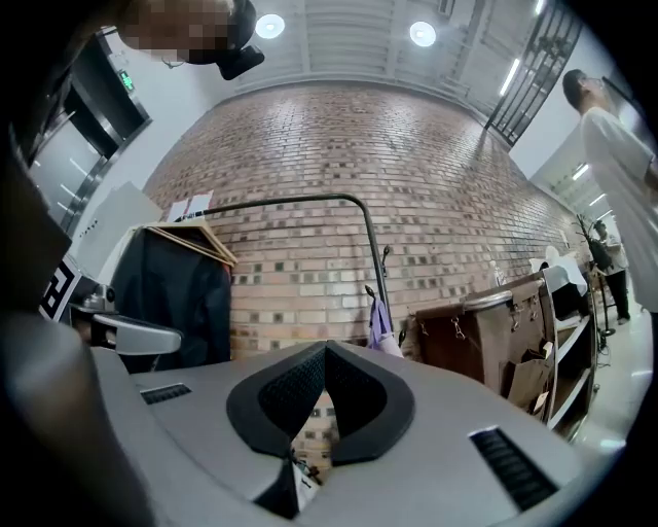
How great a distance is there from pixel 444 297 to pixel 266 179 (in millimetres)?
1323

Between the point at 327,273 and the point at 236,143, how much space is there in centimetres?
160.8

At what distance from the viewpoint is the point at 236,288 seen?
0.721 metres

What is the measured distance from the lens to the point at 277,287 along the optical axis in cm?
72.4

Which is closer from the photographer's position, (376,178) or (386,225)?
(386,225)

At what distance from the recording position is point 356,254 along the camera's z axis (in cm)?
77.8

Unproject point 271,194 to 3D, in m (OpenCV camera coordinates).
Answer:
(-0.370, -0.444, 0.924)

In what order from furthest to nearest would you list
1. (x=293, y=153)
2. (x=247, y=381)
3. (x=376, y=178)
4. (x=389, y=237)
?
(x=293, y=153), (x=376, y=178), (x=389, y=237), (x=247, y=381)

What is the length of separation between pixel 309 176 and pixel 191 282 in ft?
3.012

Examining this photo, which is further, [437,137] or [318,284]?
[437,137]

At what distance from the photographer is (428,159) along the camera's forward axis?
109.0 centimetres

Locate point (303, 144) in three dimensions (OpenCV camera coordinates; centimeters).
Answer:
(-21.6, -99.8, 112.2)

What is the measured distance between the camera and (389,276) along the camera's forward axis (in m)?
0.739

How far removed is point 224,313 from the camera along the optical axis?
1.963 feet

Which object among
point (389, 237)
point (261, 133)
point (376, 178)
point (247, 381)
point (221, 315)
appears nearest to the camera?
point (247, 381)

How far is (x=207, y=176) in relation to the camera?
1035 mm

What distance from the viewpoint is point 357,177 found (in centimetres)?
97.1

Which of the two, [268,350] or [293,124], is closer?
[268,350]

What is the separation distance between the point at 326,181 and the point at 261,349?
1027 millimetres

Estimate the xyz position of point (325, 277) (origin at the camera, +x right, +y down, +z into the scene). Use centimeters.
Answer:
(-1.9, 6.9, 74.0)

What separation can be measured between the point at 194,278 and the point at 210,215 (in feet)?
1.887

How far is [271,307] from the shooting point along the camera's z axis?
692mm

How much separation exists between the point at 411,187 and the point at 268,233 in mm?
984
